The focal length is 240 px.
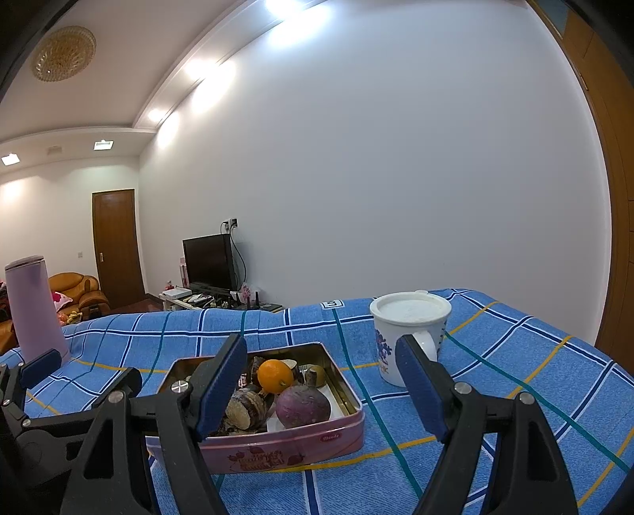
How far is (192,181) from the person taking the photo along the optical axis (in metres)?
2.150

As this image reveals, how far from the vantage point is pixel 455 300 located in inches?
14.84

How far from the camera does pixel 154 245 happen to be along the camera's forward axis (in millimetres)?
3050

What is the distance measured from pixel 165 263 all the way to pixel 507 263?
3588 millimetres

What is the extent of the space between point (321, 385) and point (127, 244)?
4657 mm

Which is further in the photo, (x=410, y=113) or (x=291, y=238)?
(x=291, y=238)

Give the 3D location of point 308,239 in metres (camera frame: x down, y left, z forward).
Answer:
(-0.199, 0.065, 1.454)

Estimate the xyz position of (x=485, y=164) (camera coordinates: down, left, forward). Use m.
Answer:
(-0.478, -0.732, 0.811)

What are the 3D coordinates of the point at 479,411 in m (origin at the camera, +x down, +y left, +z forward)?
(0.048, -0.055, 0.061)

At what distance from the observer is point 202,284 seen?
2.037 metres

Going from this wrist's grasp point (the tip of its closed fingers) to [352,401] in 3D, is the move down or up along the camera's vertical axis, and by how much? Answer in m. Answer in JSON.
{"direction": "down", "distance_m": 0.082}

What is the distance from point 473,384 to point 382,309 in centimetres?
14.7

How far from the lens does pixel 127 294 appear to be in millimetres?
3341

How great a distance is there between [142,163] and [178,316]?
14.738 feet

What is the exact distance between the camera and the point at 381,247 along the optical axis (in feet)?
3.940

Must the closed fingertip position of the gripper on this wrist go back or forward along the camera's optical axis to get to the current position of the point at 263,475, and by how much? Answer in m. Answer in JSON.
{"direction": "forward", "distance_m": 0.020}

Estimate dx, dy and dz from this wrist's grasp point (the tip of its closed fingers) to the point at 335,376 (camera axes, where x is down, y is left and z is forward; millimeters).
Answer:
(79, -16, 126)

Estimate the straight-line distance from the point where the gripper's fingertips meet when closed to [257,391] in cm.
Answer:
14.0

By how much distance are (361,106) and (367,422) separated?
1381mm

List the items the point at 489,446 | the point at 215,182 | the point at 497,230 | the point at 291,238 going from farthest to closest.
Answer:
the point at 215,182 → the point at 291,238 → the point at 497,230 → the point at 489,446

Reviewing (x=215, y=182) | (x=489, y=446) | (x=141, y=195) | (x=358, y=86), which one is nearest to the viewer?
(x=489, y=446)

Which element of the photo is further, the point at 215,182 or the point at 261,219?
the point at 215,182

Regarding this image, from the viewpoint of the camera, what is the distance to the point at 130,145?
2.779 m

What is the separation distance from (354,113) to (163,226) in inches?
110.08

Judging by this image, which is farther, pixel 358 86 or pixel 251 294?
pixel 251 294

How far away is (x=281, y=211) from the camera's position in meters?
1.535

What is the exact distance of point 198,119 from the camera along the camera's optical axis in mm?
1979
